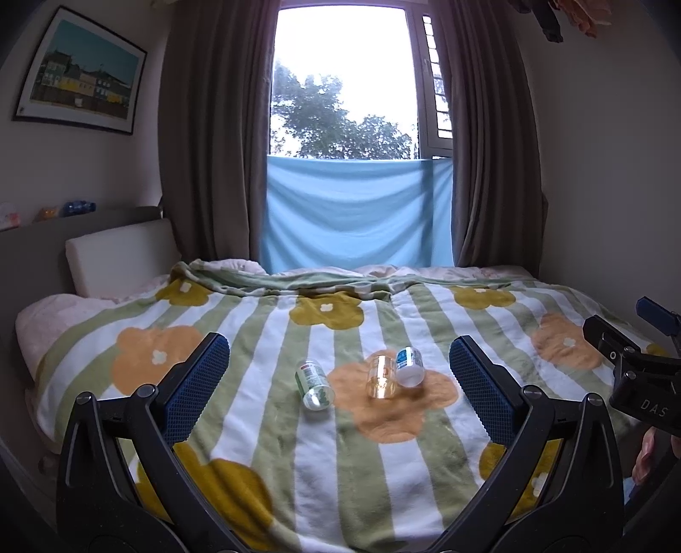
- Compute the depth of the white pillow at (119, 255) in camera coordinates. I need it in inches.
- 29.6 inches
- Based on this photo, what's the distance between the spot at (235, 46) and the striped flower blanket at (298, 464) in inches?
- 63.5 inches
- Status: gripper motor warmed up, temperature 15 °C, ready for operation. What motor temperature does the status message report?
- 15 °C
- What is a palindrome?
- A palindrome is a word or phrase that reads the same forwards and backwards.
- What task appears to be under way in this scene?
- Possibly picking up or arranging small containers
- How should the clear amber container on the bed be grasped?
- Gently, around its sides
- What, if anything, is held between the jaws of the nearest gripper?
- Nothing; the jaws are open and empty
